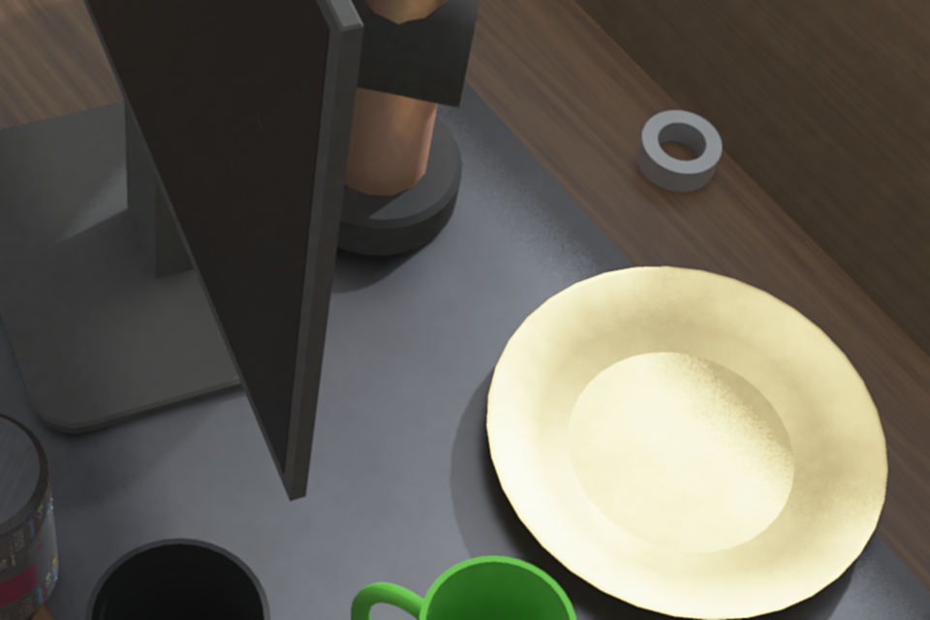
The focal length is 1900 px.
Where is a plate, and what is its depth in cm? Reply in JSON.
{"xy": [687, 443], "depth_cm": 110.9}
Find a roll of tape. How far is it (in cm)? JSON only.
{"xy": [669, 167], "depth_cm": 120.7}
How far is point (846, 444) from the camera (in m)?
1.110
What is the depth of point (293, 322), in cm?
79.0
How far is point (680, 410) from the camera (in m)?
1.122
